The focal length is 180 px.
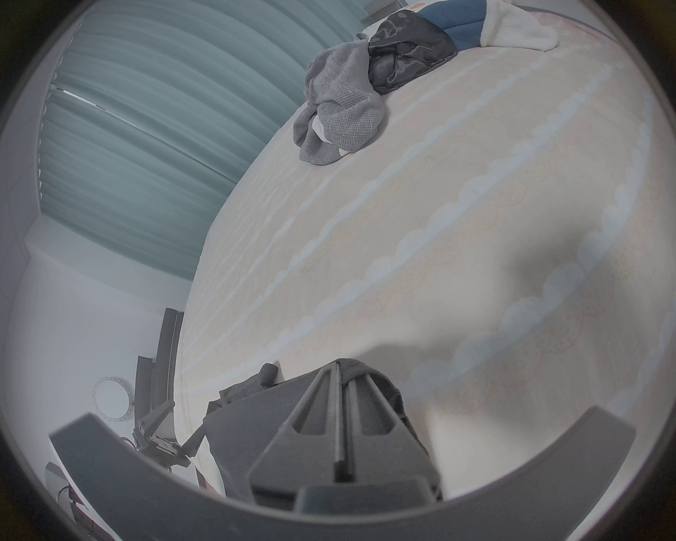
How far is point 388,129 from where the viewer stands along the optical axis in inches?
7.08

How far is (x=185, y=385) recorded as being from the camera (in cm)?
44.6

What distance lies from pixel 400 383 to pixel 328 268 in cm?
10.8

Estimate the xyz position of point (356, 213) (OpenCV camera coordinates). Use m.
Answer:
(0.018, -0.053, 0.165)

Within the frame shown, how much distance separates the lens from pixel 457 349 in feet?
0.26

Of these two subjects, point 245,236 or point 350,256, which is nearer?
point 350,256

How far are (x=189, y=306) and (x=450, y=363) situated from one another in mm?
1014

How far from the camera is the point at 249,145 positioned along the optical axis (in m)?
1.12

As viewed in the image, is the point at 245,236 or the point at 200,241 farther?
the point at 200,241

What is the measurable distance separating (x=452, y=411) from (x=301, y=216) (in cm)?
24.3

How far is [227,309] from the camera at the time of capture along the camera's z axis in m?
0.31

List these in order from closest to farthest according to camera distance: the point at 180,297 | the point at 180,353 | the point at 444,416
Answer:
the point at 444,416, the point at 180,353, the point at 180,297

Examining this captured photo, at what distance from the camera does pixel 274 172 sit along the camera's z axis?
0.43 meters

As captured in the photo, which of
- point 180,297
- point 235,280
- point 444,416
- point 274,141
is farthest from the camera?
point 180,297

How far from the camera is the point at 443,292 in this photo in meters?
0.10

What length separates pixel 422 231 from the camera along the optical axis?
0.12 metres

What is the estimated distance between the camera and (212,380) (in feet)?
0.93

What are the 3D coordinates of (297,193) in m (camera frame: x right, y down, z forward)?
(-0.063, -0.122, 0.271)

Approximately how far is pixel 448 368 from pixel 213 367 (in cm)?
39.3

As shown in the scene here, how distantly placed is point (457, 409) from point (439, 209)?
0.12 metres

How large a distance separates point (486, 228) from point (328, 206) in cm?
15.6

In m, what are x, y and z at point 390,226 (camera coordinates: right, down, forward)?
(0.041, -0.034, 0.135)

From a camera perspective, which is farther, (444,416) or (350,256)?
(350,256)
